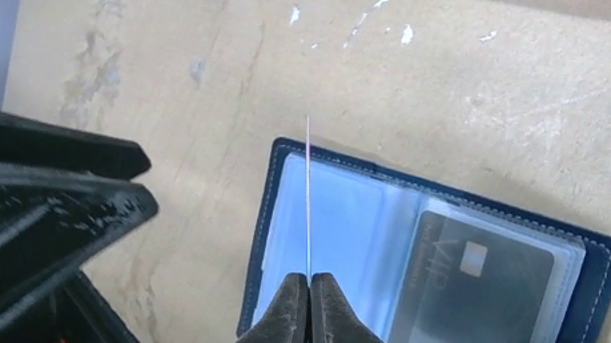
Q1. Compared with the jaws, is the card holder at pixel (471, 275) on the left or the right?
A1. right

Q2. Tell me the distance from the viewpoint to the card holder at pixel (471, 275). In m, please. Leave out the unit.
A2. 0.201

